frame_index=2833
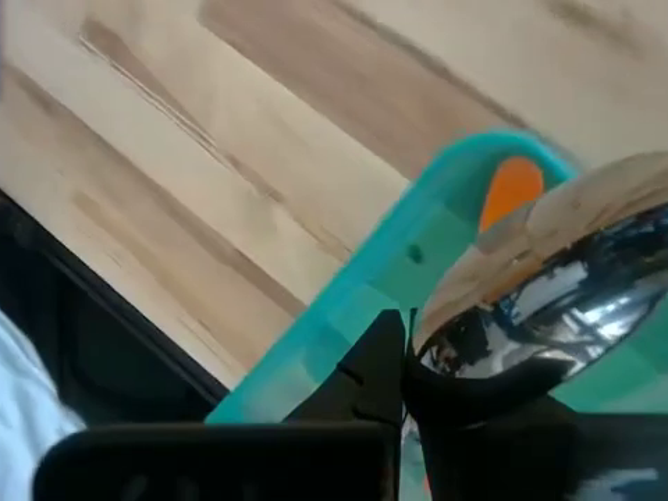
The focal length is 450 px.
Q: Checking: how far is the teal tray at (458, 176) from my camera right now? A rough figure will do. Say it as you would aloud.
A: one hundred seventy-seven millimetres
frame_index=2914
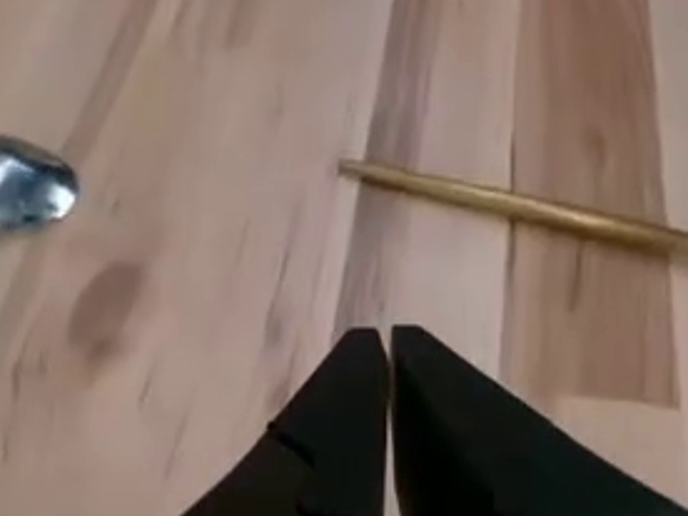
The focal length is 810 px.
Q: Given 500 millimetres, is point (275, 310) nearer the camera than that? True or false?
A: true
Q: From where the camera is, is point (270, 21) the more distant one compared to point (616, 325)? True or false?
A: true
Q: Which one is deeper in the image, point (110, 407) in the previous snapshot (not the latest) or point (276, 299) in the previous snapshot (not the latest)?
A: point (110, 407) in the previous snapshot (not the latest)
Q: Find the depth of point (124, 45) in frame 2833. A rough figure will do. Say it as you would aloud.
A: two hundred thirty millimetres
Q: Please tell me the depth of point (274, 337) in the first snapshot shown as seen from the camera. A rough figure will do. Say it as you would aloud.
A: two hundred fifty-eight millimetres
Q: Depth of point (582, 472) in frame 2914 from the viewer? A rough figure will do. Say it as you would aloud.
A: sixty-eight millimetres
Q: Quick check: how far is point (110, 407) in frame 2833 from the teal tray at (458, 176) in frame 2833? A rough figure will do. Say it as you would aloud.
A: five hundred sixty-eight millimetres
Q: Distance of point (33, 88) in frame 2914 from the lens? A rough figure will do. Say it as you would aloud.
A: two hundred seventy-six millimetres
